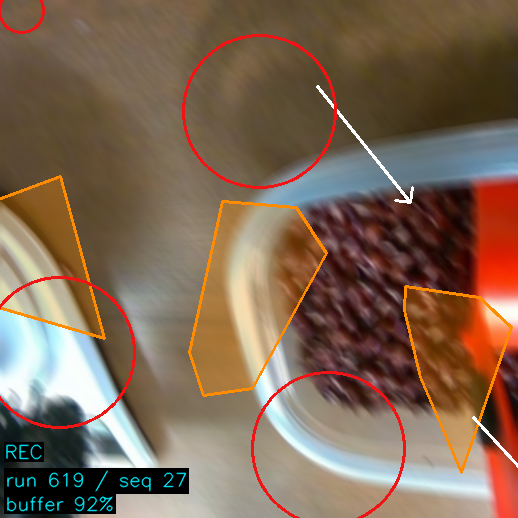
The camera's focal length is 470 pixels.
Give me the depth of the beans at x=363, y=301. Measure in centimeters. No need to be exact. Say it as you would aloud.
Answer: Seventeen centimetres.
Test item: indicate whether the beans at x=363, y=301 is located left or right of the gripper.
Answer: Right.
